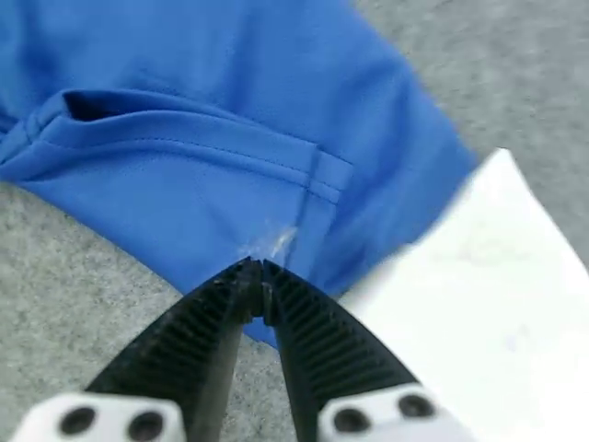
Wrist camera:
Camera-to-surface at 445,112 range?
7.8 inches
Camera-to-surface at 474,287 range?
8.2 inches
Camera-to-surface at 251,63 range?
6.5 inches
